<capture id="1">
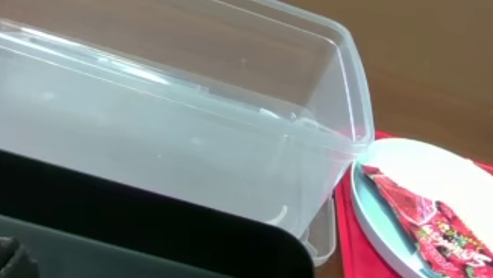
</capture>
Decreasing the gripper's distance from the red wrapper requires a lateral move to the right.
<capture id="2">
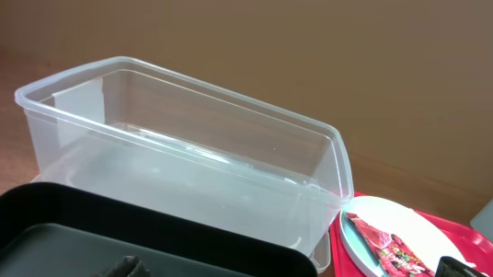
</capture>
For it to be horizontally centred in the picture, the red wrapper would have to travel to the left.
